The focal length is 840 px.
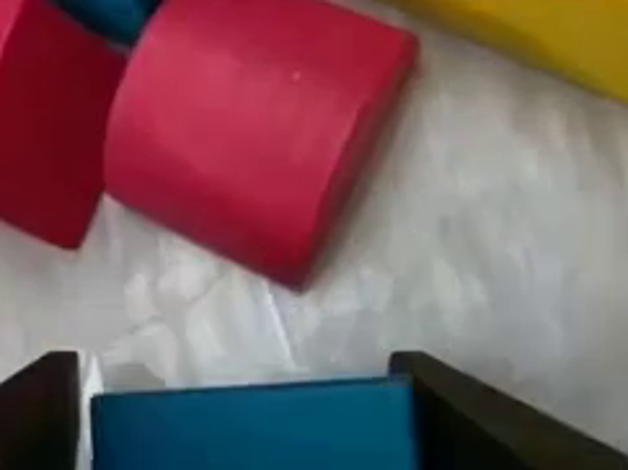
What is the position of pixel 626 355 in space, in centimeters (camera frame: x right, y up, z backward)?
(3.8, -1.5, -11.4)

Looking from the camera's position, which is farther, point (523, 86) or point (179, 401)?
point (523, 86)

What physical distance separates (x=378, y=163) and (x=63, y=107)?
44mm

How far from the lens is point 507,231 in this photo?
0.118 meters

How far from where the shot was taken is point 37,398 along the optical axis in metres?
0.087

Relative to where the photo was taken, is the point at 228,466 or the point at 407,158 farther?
the point at 407,158

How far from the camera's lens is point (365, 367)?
0.378ft

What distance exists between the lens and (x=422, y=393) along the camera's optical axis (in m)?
0.096

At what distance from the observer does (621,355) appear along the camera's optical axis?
0.114 meters

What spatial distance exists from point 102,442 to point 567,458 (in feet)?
0.153

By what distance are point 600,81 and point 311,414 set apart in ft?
0.194

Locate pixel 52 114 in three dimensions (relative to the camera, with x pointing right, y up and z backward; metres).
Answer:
(-0.034, 0.016, -0.105)

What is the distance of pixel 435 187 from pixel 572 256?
0.75 inches

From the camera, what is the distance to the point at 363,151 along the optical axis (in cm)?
11.0

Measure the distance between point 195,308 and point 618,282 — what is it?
0.179ft

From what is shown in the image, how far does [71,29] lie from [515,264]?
65 mm

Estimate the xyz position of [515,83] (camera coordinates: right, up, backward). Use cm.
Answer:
(2.6, 2.0, -12.1)

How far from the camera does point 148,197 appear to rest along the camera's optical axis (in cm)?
10.5

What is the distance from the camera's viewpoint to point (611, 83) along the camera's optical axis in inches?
4.55

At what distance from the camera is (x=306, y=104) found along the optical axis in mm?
101

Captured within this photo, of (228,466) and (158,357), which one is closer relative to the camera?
(228,466)
